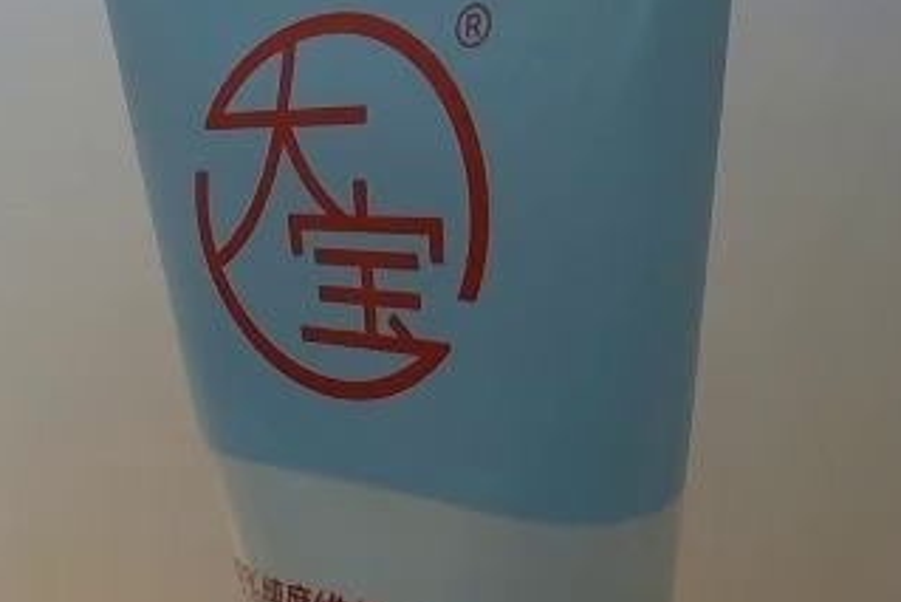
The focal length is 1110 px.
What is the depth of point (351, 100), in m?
0.10
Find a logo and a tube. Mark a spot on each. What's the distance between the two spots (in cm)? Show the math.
Logo: at (348, 261), depth ≈ 10.3 cm
Tube: at (419, 21), depth ≈ 9.3 cm
Offset in the image plane ≈ 1.9 cm
Depth offset = 10.3 - 9.3 = 1.0 cm
Straight-line distance = √(offset in the image plane² + depth offset²) = √(1.9² + 1.0²) = 2.1 cm
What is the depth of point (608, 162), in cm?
9.4
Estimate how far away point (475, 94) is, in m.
0.09
